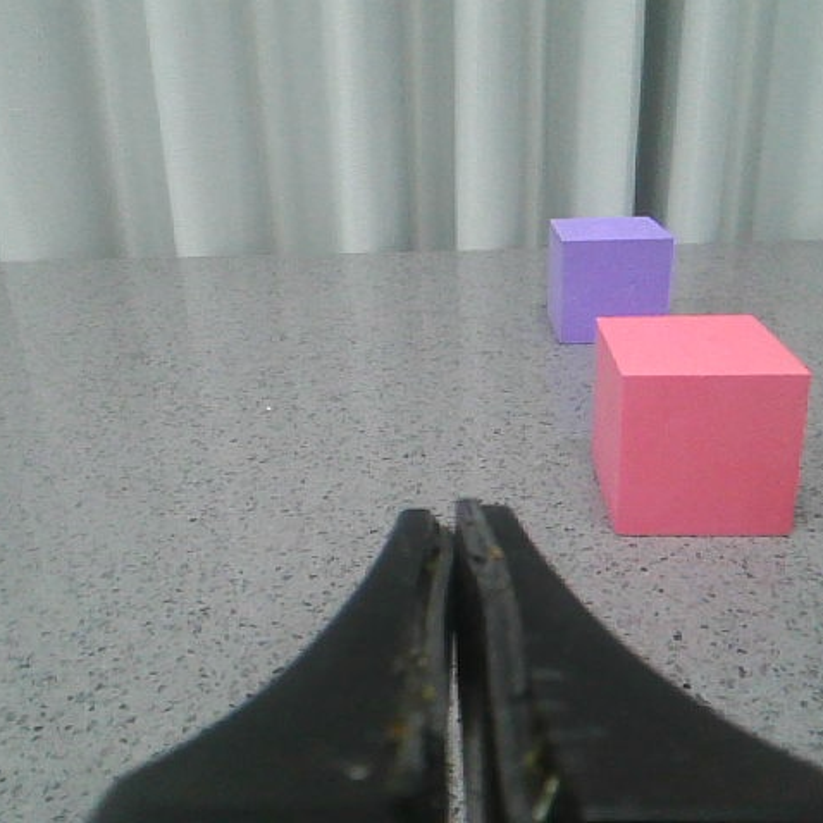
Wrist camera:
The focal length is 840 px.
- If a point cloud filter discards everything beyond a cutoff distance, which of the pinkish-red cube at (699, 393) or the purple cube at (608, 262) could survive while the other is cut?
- The pinkish-red cube.
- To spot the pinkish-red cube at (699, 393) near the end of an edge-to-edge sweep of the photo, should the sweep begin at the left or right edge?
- Left.
